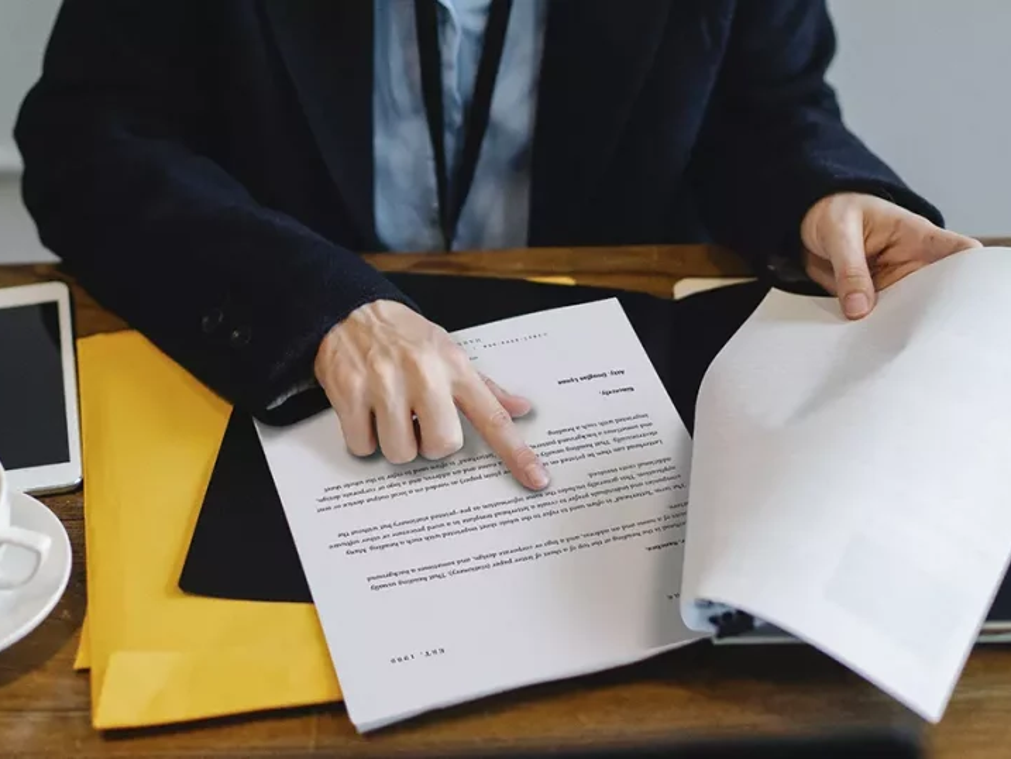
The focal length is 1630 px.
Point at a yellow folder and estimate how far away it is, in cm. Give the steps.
Location: (150, 553)
Edges: (106, 335), (216, 713)
Size in pixels = √((216 - 106)² + (713 - 335)²) = 394 px
Physical size ≈ 20.5 cm
Depth = focal length × physical size / size in pixels = 1630 × 20.5 / 394 = 84.8 cm
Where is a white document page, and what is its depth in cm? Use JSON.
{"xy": [887, 457], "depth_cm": 80.3}
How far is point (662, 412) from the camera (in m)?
0.93
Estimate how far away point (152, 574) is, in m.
0.85
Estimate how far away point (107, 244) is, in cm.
102.5
